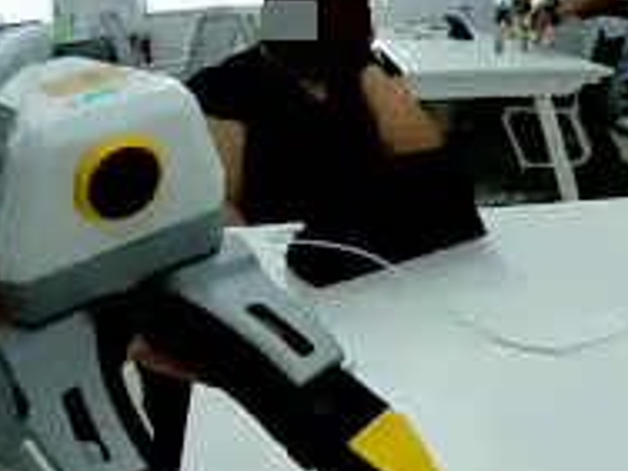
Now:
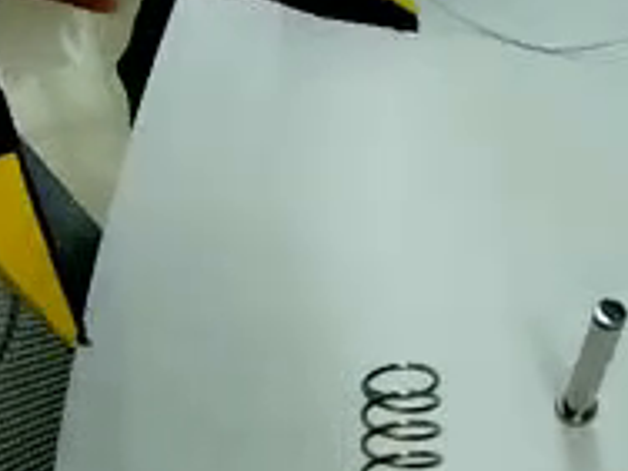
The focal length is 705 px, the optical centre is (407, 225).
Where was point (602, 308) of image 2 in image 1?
out of view
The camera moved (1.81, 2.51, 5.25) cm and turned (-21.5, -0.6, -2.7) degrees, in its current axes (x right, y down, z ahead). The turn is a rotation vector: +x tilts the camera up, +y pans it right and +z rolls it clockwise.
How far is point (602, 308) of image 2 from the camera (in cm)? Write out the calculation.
In image 1: out of view, so can't triangulate
Depth by eye: about 22.8 cm
